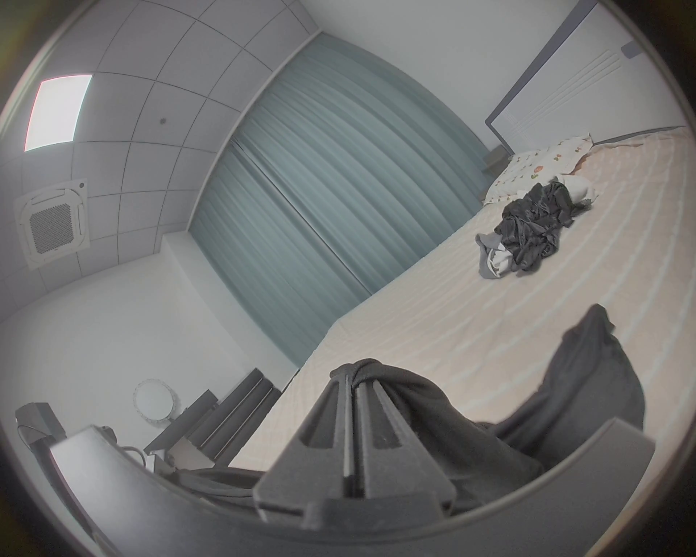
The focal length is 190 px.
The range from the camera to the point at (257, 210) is 1.99 m.
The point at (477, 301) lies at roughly 0.46 m from the camera.
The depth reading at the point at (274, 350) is 2.54 m.
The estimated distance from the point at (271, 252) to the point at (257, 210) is 0.53 m.
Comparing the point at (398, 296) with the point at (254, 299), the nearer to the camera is the point at (398, 296).
